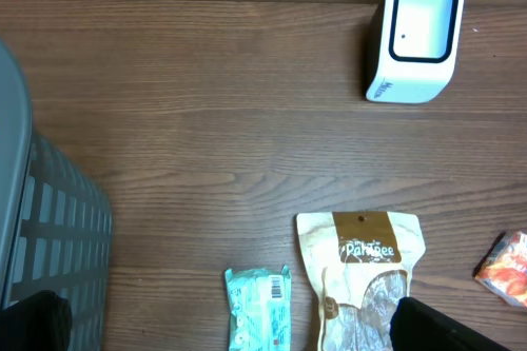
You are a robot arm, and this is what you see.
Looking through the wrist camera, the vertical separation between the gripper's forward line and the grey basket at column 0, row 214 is 0.7 cm up.
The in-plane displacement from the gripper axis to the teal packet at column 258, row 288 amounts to 3.5 cm right and 20.2 cm down.
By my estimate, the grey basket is 13.1 cm from the camera.
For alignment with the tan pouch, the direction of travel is right.
